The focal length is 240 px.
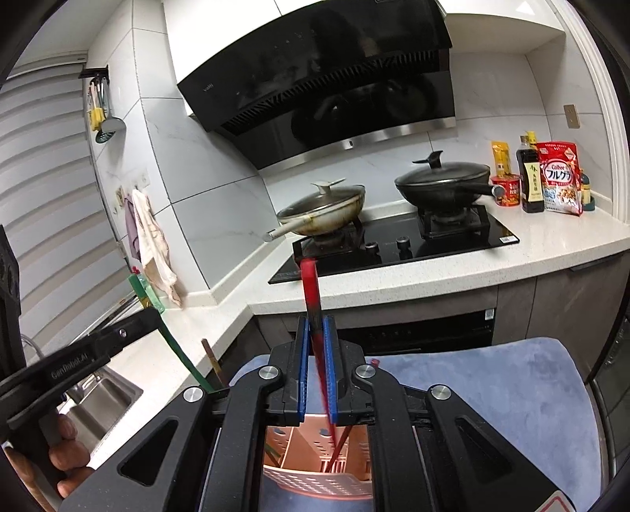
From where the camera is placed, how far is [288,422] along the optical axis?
6.4 cm

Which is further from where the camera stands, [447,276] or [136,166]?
[136,166]

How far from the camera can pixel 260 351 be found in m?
0.716

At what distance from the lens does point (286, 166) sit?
1.019m

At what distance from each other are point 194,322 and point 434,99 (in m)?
1.122

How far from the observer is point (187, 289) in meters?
0.769

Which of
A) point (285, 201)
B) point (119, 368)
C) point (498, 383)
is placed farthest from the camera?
point (285, 201)

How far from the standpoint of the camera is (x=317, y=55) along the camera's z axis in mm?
520

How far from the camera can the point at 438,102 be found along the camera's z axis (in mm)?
663

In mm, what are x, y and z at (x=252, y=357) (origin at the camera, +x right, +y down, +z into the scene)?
(-191, 274, 668)

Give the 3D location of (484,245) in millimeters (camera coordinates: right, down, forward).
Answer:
(437, -51, 525)

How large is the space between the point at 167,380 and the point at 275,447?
35.8cm

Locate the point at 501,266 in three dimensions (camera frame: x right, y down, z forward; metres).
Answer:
(0.416, 0.004, 0.434)

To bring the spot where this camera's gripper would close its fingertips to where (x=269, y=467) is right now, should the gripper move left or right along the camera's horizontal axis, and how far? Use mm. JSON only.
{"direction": "left", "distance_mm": 44}

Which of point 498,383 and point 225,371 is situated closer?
point 498,383

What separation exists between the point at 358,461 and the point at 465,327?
48.4cm

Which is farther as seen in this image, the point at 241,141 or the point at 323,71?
the point at 241,141

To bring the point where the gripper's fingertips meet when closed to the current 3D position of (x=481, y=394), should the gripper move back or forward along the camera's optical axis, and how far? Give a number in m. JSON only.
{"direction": "forward", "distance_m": 0.143}

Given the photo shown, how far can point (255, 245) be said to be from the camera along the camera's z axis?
100.3 centimetres

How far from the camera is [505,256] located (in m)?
0.456

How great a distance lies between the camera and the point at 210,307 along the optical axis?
2.444 feet

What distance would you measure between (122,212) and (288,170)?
2.500 feet

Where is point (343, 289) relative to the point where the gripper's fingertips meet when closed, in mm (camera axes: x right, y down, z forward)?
(65, 23, 467)

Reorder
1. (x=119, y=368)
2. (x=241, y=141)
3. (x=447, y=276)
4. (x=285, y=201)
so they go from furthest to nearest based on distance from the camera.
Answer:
(x=285, y=201), (x=241, y=141), (x=119, y=368), (x=447, y=276)

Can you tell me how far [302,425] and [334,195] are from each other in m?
0.672

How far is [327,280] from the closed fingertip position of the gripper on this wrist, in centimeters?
53.4

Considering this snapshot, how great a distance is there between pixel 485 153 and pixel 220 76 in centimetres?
106.3
